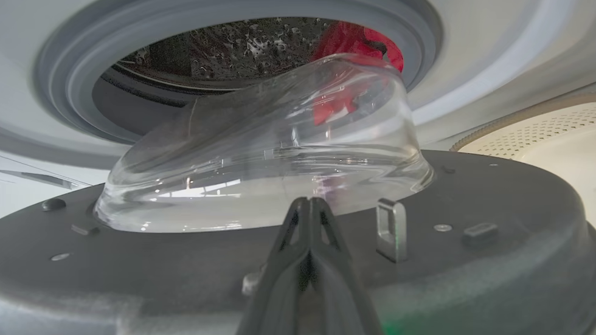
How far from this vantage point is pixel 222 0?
142 millimetres

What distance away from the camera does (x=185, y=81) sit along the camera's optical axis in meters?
0.343

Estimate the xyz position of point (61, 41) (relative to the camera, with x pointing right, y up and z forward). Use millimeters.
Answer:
(-117, 63, 152)

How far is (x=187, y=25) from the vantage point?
0.151m

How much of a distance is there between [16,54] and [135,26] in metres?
0.068

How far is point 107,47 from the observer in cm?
15.7

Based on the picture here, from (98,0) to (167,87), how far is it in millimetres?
198

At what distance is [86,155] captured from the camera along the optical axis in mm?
294

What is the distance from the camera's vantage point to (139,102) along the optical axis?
0.295 meters

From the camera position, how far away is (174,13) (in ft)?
0.474

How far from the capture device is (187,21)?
5.86 inches

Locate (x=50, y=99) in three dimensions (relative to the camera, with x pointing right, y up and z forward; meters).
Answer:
(-0.164, 0.045, 0.199)

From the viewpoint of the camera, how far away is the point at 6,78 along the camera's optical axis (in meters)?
0.172

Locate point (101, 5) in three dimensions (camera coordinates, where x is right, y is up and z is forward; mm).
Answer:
(-86, 71, 137)
